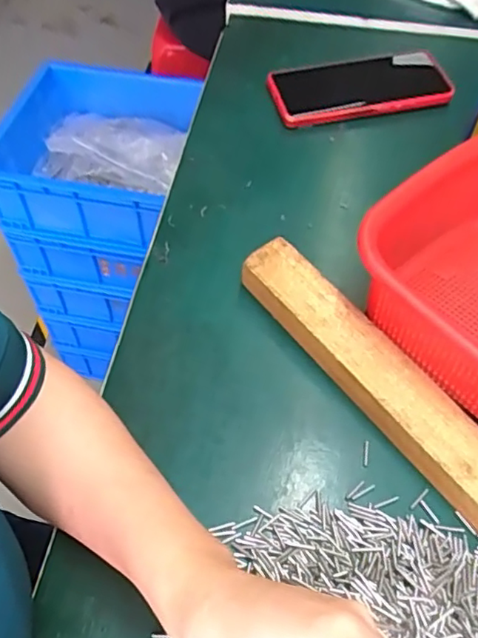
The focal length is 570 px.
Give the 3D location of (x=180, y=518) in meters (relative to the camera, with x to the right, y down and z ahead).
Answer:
(-0.029, 0.100, 0.264)

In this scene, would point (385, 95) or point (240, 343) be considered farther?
point (385, 95)

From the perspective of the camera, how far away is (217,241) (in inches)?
19.23

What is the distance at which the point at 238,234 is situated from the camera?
49.3 centimetres

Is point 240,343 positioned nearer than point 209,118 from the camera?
Yes

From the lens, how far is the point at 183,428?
14.84 inches

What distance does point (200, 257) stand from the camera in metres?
0.478

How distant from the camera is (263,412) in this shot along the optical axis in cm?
38.8

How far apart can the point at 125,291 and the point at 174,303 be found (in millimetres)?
587

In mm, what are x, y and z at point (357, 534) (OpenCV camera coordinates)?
(72, 131, 322)

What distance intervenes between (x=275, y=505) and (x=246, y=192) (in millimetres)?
285

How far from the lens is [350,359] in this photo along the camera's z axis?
38.1 centimetres

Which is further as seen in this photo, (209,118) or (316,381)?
(209,118)

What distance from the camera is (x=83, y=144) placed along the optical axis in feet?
3.078

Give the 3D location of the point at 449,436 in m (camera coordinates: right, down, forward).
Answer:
(0.131, 0.077, 0.348)

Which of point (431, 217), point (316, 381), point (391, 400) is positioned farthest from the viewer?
point (431, 217)

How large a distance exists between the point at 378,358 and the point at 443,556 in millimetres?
134

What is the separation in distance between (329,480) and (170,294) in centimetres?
19.0

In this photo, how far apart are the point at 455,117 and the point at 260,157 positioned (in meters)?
0.202

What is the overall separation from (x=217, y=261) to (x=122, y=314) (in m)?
0.610

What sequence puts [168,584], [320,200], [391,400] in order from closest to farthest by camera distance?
[168,584], [391,400], [320,200]

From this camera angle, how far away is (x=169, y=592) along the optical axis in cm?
22.7

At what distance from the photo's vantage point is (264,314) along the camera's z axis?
0.438 m
